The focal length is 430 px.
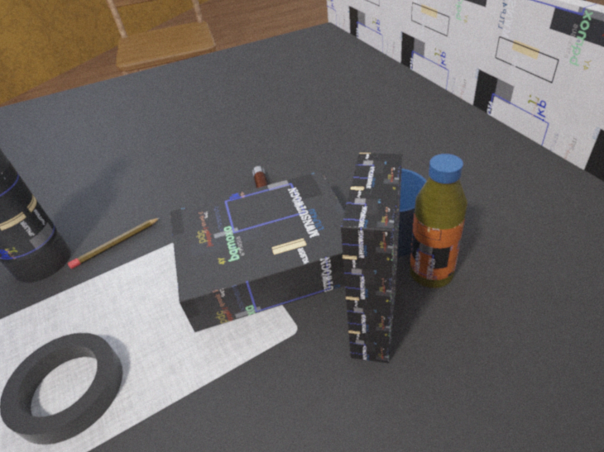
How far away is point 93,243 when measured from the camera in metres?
0.62

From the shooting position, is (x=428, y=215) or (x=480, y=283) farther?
(x=480, y=283)

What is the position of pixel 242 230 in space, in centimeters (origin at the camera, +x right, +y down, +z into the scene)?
(-7.2, 0.6, 51.5)

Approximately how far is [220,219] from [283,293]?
0.13 m

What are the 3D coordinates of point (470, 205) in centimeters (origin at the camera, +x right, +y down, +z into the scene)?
(23.3, -2.9, 58.5)

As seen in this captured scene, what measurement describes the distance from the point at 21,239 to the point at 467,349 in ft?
1.75

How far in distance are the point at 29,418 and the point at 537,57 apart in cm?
76.8

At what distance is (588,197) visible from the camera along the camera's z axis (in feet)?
1.86

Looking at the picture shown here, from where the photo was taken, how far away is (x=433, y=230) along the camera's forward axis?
43.0 cm

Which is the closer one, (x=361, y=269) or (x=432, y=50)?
(x=361, y=269)

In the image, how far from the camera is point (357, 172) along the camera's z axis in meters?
0.36

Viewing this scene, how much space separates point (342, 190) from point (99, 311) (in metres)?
0.36

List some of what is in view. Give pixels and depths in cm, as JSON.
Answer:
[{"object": "bottle", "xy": [438, 223], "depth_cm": 42.2}, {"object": "box", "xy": [371, 254], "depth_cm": 32.4}]

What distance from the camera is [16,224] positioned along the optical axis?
522 millimetres

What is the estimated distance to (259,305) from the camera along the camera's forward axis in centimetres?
48.4

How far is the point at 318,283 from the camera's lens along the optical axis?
489 mm

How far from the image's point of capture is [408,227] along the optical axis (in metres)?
0.50
